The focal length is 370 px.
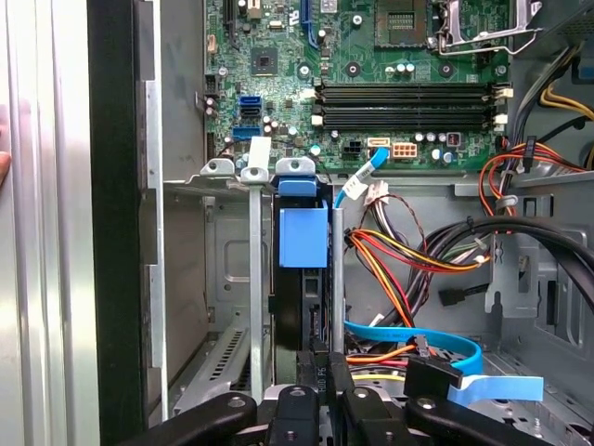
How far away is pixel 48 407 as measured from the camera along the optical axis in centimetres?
33.3

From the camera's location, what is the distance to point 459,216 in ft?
1.022

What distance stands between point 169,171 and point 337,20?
0.185 metres

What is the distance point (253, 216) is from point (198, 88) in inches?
6.70

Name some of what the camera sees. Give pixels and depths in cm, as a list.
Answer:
- green motherboard (371,84): 29.1 cm

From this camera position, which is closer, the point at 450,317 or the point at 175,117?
the point at 175,117

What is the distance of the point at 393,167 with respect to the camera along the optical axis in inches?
11.92

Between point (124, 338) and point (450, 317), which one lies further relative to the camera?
point (450, 317)

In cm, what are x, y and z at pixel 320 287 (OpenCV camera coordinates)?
(1.1, 2.7, 16.9)

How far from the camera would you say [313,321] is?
0.558 feet

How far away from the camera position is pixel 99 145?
14.6cm

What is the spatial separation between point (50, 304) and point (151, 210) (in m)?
0.250

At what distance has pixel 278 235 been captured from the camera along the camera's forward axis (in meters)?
0.164

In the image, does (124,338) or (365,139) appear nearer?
(124,338)

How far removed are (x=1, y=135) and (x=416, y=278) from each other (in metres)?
0.371

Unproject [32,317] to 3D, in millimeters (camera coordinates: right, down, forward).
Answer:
(-241, 81, 329)

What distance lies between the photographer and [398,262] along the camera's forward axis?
0.305m

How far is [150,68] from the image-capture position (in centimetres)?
15.0
